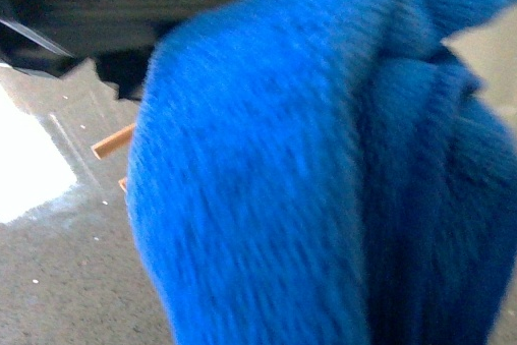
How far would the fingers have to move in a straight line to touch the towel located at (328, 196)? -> roughly 4.5 centimetres
